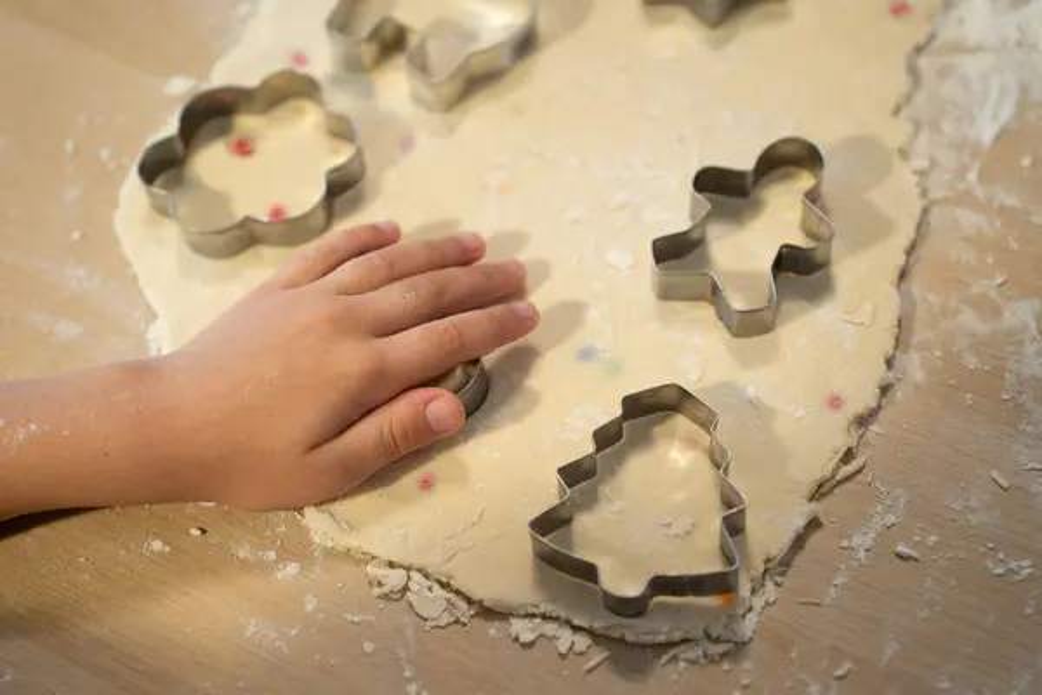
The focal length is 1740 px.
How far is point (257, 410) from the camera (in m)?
0.59
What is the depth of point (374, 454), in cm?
59.4
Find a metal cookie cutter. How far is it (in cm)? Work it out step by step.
Position in the image: (591, 478)
Opposite edges: (605, 607), (688, 391)
Span in the image = √((688 − 605)² + (607 − 391)²) = 231 px
Real span ≈ 7.8 cm
Depth = focal length × real span ÷ span in the image = 1740 × 7.8 ÷ 231 = 58.8 cm
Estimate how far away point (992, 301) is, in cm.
63.9
